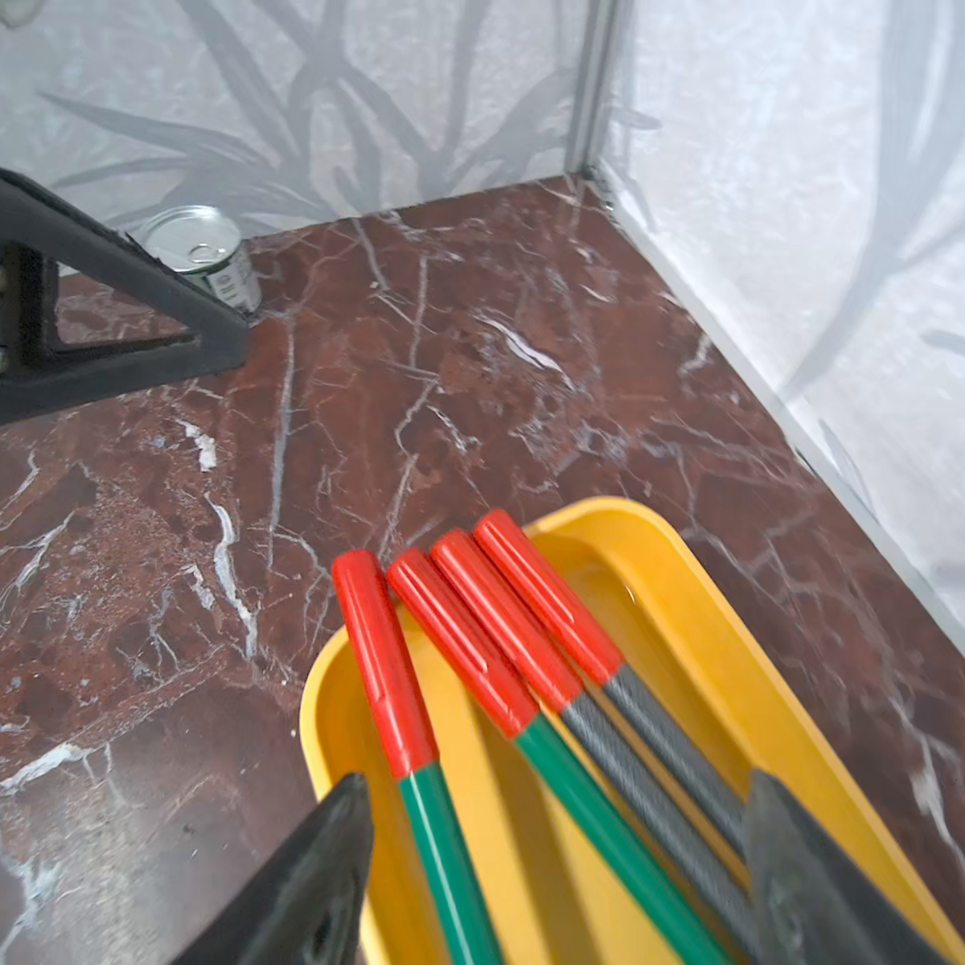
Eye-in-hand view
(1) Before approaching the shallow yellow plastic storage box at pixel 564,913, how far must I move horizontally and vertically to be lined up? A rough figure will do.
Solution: Translate 0 inches to the right and 10 inches down.
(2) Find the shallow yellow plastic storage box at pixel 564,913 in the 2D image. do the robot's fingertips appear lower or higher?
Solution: The robot's fingertips are higher in the 2D image.
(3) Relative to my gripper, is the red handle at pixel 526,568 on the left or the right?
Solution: Hmm, left.
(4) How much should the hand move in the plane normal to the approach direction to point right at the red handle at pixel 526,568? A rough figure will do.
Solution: To line the gripper up with the red handle at pixel 526,568 in its own frame, it should move 1 inch to the left and 4 inches down.
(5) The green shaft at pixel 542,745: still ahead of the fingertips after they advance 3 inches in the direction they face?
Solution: Yes.
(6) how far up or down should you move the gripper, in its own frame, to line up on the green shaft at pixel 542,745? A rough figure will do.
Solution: The gripper's vertical error to the green shaft at pixel 542,745, expressed in its own frame, is 6 inches down.
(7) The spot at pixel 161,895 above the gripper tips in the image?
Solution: No.
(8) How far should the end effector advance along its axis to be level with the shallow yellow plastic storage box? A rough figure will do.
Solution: Estimated 5 inches.
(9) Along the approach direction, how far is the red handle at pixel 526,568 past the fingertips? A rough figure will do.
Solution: About 8 inches along the axis.
